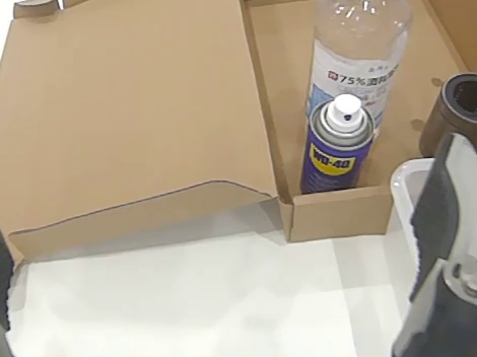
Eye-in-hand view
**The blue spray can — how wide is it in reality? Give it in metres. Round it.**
0.04m

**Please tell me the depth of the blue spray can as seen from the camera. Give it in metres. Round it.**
0.32m

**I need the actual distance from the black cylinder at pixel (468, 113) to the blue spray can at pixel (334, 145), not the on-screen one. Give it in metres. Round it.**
0.11m

